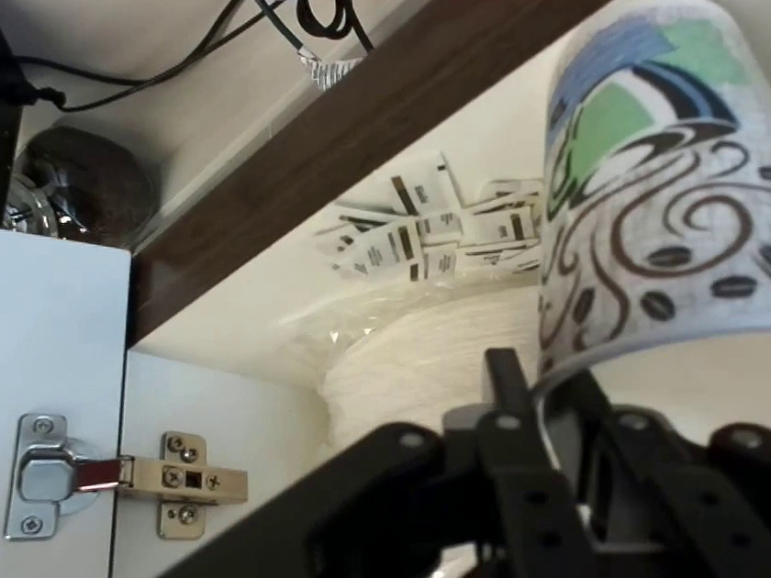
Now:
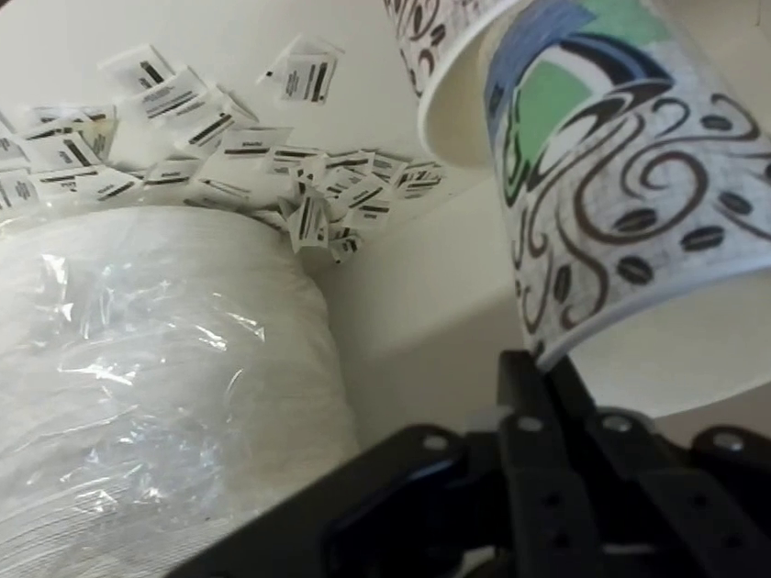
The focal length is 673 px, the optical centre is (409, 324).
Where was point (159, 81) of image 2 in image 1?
hidden
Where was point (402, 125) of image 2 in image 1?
out of view
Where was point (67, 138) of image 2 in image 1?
[516, 212]
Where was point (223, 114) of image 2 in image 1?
hidden
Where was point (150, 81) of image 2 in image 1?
hidden
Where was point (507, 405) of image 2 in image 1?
on the gripper
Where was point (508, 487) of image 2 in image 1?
on the gripper
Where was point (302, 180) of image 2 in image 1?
hidden
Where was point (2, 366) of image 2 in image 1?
hidden
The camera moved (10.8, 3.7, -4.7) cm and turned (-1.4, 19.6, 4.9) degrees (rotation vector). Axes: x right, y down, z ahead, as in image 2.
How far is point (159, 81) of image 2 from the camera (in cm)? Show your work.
Same point in image 1: hidden, so can't triangulate
Estimated depth ≈ 31.5 cm
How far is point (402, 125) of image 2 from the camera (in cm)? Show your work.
Same point in image 1: out of view, so can't triangulate
Estimated depth ≈ 40.9 cm
